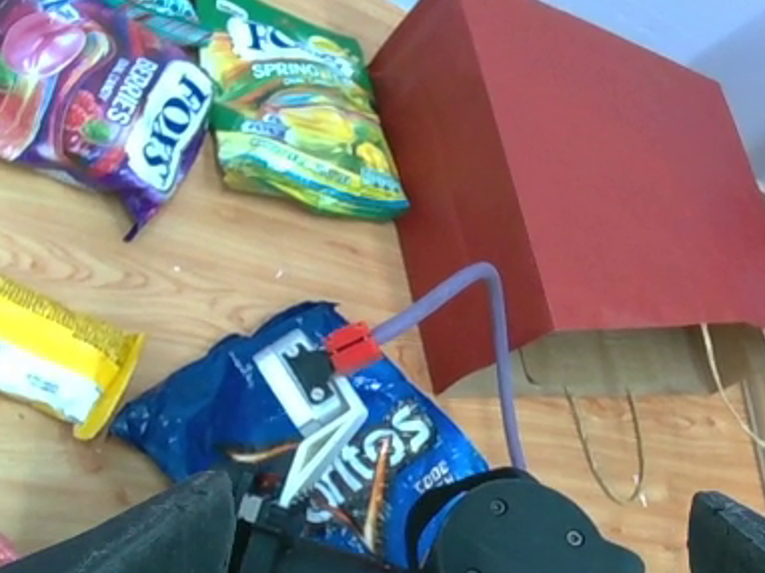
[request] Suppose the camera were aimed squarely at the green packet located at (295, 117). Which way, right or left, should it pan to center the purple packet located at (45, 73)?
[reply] left
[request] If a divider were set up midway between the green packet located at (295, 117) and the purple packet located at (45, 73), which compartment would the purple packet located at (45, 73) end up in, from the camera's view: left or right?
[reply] left
